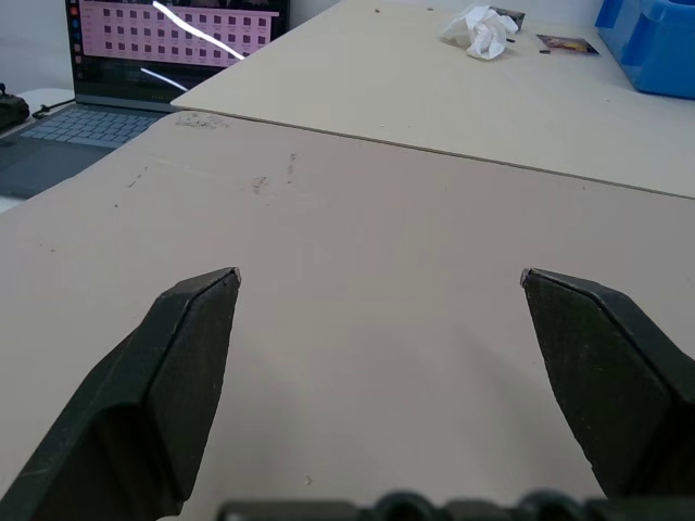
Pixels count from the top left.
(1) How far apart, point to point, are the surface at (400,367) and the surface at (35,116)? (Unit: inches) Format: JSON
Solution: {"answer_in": 26.8}
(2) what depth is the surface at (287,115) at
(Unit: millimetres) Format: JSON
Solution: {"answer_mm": 259}
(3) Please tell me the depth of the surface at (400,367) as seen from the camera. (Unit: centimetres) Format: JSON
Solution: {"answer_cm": 12.3}
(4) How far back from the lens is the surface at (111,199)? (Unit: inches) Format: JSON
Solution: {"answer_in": 7.3}
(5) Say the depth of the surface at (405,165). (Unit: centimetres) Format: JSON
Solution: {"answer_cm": 22.0}
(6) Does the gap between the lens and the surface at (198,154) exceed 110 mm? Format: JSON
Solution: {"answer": true}
